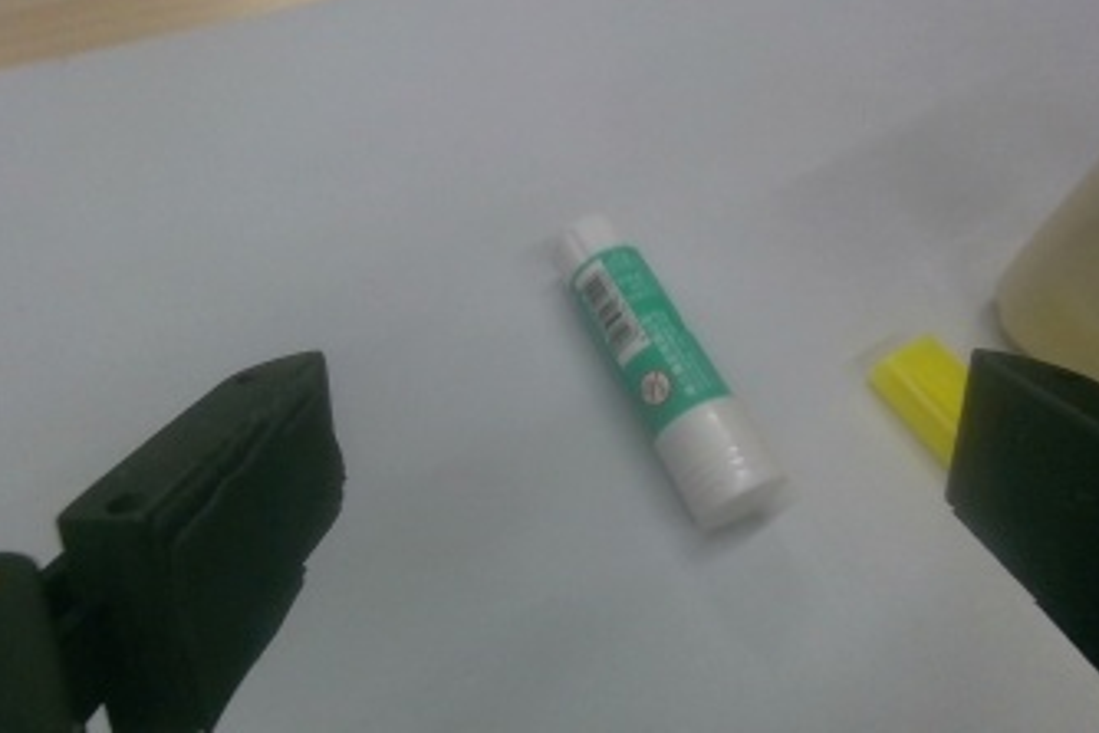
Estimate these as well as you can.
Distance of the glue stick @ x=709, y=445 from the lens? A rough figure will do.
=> That's 180 mm.
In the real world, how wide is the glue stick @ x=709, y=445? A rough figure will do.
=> Approximately 23 mm.
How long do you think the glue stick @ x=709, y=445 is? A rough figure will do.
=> I make the glue stick @ x=709, y=445 about 97 mm.
